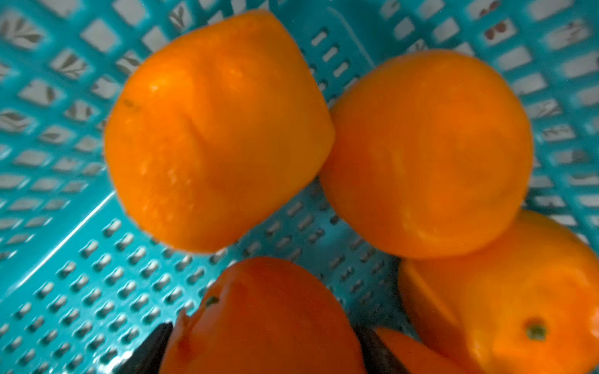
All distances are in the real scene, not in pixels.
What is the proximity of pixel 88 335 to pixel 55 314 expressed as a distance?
18 millimetres

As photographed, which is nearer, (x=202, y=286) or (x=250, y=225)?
(x=250, y=225)

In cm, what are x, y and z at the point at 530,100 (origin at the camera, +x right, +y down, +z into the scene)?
(8.2, -2.9, 10.7)

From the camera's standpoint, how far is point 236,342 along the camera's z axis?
6.3 centimetres

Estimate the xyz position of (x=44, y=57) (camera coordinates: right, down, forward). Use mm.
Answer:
(-62, -29, 56)

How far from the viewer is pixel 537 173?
0.124 metres

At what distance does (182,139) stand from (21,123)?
49 mm

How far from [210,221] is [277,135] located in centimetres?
2.7

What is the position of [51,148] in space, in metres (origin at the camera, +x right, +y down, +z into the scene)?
(-0.081, -0.012, 0.076)

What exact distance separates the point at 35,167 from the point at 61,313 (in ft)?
0.270

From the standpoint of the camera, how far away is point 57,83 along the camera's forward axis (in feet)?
0.206

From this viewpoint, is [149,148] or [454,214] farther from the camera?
[454,214]

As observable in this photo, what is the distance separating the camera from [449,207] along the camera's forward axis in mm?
85

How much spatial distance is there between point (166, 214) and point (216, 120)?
2.5 centimetres

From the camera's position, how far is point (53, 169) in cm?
8.3

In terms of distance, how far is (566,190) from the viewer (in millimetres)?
120

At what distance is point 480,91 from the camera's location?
0.277ft

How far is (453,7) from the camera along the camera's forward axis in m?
0.103

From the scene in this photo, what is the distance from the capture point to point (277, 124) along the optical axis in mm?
64

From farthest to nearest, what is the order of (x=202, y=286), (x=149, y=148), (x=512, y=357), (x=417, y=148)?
(x=202, y=286), (x=512, y=357), (x=417, y=148), (x=149, y=148)

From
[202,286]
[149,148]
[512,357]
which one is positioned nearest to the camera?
[149,148]
